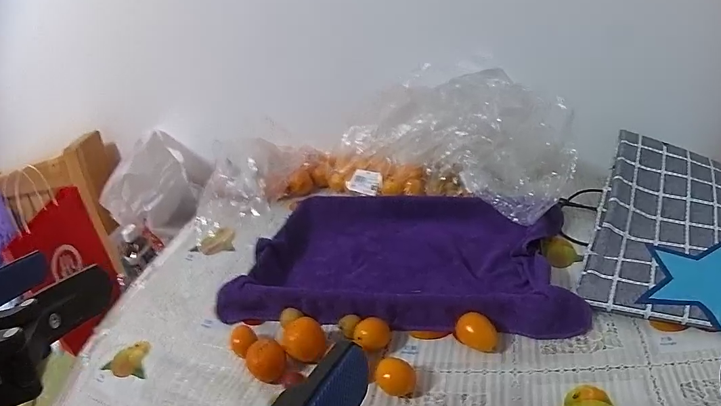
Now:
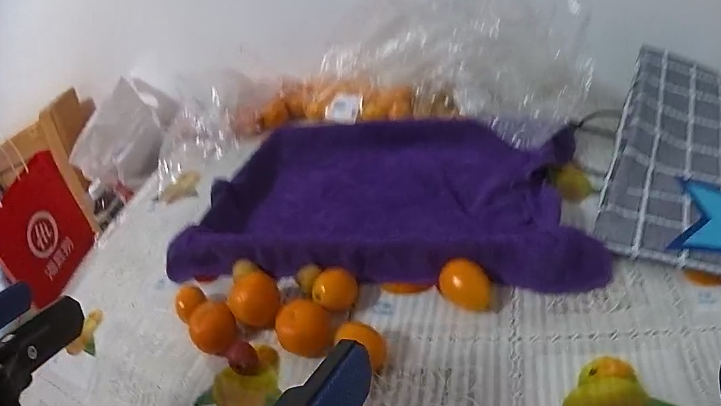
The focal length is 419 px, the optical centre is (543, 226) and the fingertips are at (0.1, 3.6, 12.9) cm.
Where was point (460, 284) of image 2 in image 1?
[472, 331]
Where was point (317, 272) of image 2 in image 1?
[357, 320]
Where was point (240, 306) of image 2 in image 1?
[293, 343]
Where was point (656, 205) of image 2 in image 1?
[628, 268]
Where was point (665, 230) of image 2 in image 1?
[634, 287]
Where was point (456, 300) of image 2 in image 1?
[469, 343]
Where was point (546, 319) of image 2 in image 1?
[540, 358]
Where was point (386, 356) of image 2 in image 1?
[415, 384]
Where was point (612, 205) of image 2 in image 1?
[592, 268]
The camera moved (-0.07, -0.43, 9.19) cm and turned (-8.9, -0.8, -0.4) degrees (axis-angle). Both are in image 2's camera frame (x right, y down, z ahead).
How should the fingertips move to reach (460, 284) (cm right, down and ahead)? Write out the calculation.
In image 1: (472, 331)
Lens distortion: too large to triangulate
Depth ≈ 28.6 cm
Right of the camera ≈ -5.8 cm
Down from the camera ≈ 4.1 cm
Offset = (right, down, depth) − fingertips = (-5.8, 4.1, 28.6) − (0.1, 3.6, 12.9) = (-5.9, 0.5, 15.7) cm
Is that point where the fingertips would close? no
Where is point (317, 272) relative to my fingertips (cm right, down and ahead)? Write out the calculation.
In image 1: (357, 320)
Lens distortion: too large to triangulate
Depth ≈ 28.6 cm
Right of the camera ≈ -17.3 cm
Down from the camera ≈ 3.6 cm
Offset = (right, down, depth) − fingertips = (-17.3, 3.6, 28.6) − (0.1, 3.6, 12.9) = (-17.4, 0.0, 15.7) cm
Is that point where the fingertips would close? no
